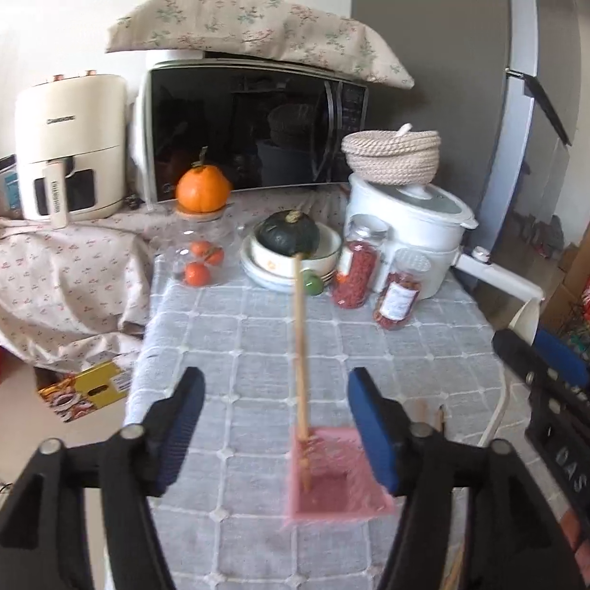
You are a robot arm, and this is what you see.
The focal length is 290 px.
The dark squash width? [mm] Reply in plain English.
=> The dark squash has a width of 105 mm.
Depth to the pink basket, please. [mm] Reply in plain English.
=> Judging by eye, the pink basket is 241 mm from the camera.
Which one is less deep in the scene, the dark squash or the grey checked tablecloth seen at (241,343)? Reply in plain English.
=> Of the dark squash and the grey checked tablecloth, the one in front from the camera's view is the grey checked tablecloth.
